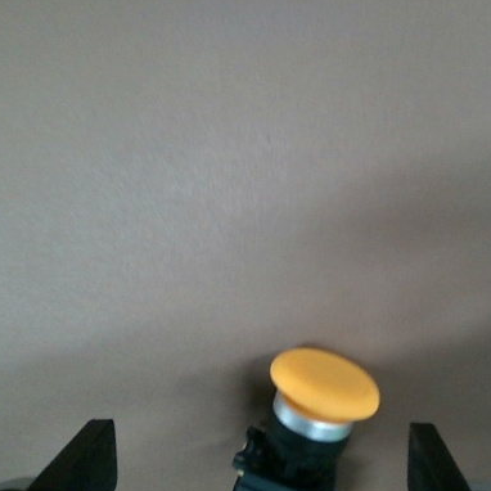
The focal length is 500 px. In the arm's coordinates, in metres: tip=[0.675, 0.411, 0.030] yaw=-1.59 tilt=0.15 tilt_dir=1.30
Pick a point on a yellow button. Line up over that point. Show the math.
Yellow button: at (318, 382)
Where the gripper would land: (271, 424)
Gap right in the image ≈ 0.017 m
Gap up in the image ≈ 0.015 m
Image right, in the arm's axes = (cos(yaw), sin(yaw)) = (cos(-1.59), sin(-1.59)) = (-0.019, -1.000)
Image up, in the arm's axes = (-sin(yaw), cos(yaw)) = (1.000, -0.019)
Move = gap right × image right + gap up × image up = 0.017 × (-0.019, -1.000) + 0.015 × (1.000, -0.019) = (0.015, -0.017) m
Target = tip + move = (0.675, 0.411) + (0.015, -0.017) = (0.690, 0.394) m
Length of the move = √(0.015² + (-0.017)²) = 0.023 m
Lined up before moving (within 0.02 m)? 0.023 ≥ 0.02, so no
